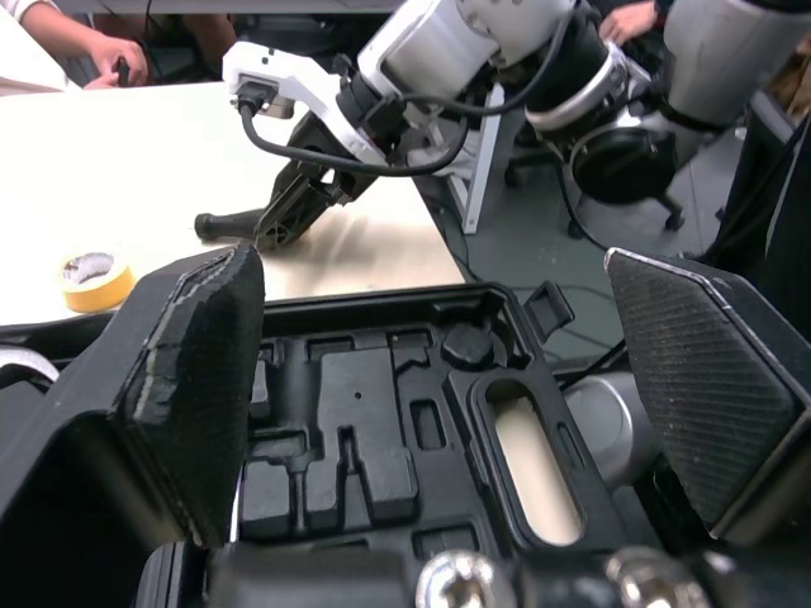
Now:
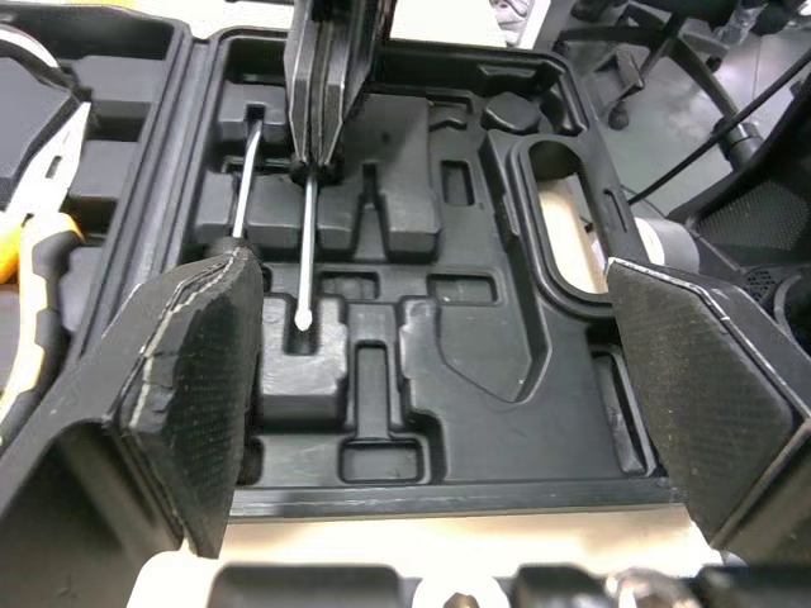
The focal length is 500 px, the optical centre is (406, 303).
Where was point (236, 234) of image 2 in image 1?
hidden
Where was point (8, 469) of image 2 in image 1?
on the gripper
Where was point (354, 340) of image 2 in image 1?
out of view
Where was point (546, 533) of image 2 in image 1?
out of view
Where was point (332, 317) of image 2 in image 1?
out of view
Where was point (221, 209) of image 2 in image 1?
hidden
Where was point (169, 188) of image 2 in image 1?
hidden
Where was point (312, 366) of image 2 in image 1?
out of view
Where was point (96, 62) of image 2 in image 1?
hidden
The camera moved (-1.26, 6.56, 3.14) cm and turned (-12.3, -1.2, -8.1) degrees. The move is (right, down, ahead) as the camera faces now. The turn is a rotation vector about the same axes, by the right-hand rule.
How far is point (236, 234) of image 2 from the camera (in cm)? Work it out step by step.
Same point in image 1: hidden, so can't triangulate
Depth ≈ 18.9 cm
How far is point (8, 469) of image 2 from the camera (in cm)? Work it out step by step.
Same point in image 1: it moves with the camera, so can't triangulate
Depth ≈ 4.9 cm
